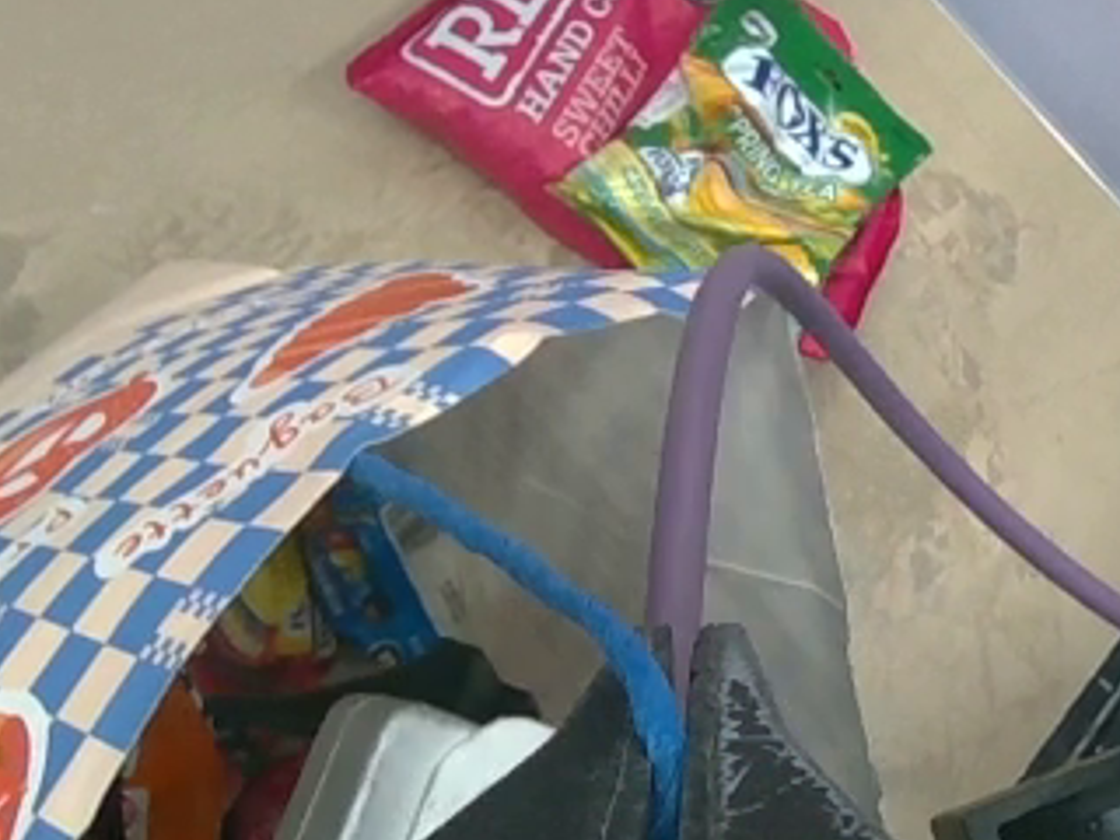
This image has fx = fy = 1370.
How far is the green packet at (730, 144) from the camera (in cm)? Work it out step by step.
Physical size ≈ 10.7 cm
Edge pixels: (664, 85), (841, 244)
Apparent size = √((841 − 664)² + (244 − 85)²) = 238 px
Distance = focal length × physical size / apparent size = 1370 × 10.7 / 238 = 61.6 cm
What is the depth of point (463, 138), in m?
0.576
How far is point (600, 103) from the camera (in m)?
0.589
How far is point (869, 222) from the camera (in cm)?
63.8
